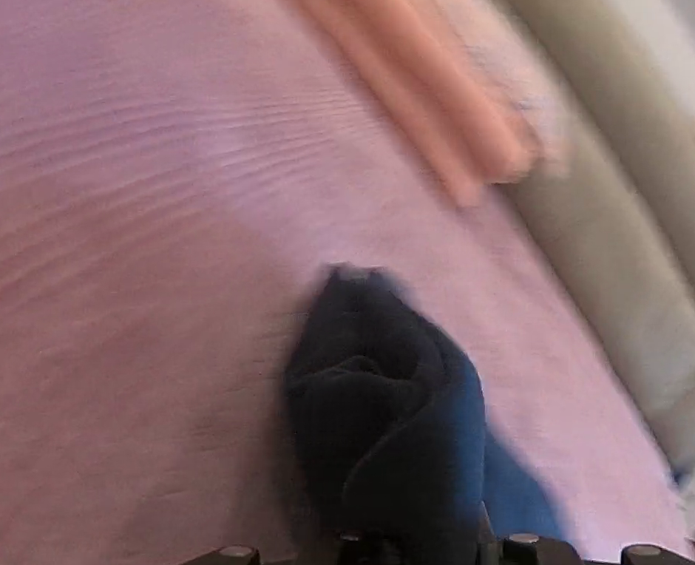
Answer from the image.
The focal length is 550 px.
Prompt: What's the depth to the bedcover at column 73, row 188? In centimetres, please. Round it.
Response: 27 centimetres.

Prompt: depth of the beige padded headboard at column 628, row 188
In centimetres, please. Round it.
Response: 148 centimetres.

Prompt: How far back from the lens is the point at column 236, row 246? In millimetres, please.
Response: 368 millimetres.

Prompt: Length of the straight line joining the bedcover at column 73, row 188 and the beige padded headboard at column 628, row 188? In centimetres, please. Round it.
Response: 157 centimetres.

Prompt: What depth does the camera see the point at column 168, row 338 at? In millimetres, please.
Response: 270 millimetres.

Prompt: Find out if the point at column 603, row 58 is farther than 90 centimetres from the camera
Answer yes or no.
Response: Yes.

